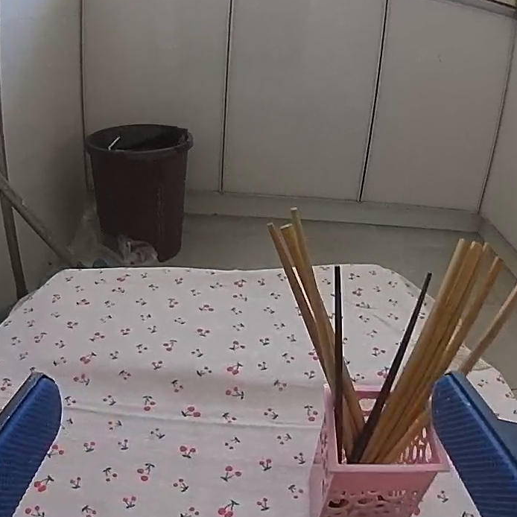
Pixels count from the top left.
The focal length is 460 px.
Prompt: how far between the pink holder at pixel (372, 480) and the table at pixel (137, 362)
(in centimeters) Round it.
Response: 27

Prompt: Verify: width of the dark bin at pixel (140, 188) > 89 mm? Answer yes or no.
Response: yes

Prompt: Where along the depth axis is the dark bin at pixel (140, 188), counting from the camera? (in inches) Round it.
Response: 39

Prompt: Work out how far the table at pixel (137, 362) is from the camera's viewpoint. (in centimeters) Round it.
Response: 44

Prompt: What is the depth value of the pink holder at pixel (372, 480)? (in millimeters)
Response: 251

